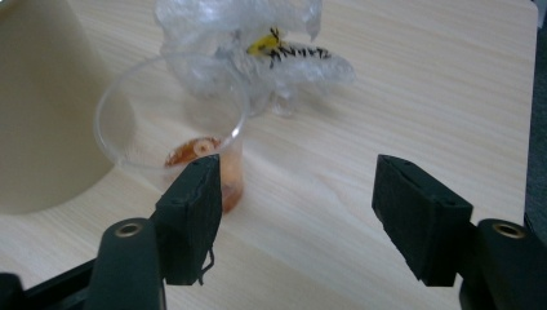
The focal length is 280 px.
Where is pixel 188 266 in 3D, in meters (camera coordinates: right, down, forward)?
(-0.021, 0.028, 0.070)

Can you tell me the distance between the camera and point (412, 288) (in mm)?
176

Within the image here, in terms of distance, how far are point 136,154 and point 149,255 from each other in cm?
18.8

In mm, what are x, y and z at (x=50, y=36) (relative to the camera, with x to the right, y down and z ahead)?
(-117, -62, 147)

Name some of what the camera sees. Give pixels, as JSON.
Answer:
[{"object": "cup", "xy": [173, 149]}]

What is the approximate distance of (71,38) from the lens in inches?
6.39

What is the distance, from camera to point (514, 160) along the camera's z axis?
223 millimetres

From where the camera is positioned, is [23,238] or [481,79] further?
[481,79]

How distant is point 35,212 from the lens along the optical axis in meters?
0.199

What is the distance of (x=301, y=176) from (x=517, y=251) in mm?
160

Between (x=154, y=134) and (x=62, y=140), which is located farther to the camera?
(x=154, y=134)

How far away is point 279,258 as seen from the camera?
0.604 ft

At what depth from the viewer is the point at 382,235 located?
19.2 centimetres

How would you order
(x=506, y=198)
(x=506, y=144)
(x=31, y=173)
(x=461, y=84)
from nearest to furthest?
(x=31, y=173)
(x=506, y=198)
(x=506, y=144)
(x=461, y=84)

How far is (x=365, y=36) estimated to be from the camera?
0.984ft

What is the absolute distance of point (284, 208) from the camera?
0.662 ft

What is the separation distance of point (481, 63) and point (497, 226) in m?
0.288

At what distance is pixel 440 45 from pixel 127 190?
0.330 metres
